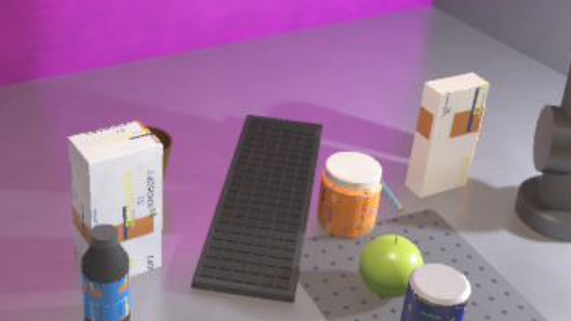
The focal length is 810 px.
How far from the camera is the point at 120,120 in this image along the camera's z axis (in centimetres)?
135.2

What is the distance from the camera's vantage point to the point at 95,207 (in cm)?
94.2

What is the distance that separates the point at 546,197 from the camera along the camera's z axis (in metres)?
1.184

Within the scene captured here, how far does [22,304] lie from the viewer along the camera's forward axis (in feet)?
3.190

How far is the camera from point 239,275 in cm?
102.6

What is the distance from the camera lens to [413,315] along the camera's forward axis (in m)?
0.887
